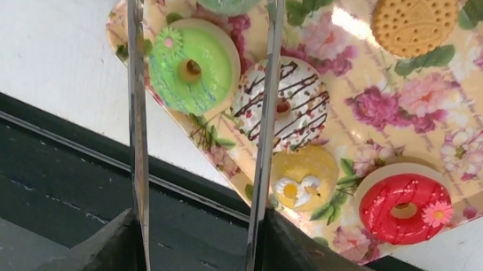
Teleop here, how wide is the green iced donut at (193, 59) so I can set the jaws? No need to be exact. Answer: Approximately 66 millimetres.
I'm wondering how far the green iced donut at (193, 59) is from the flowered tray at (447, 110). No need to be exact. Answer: That's roughly 185 millimetres.
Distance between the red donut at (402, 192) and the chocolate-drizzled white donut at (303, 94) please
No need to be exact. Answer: Just about 105 millimetres.
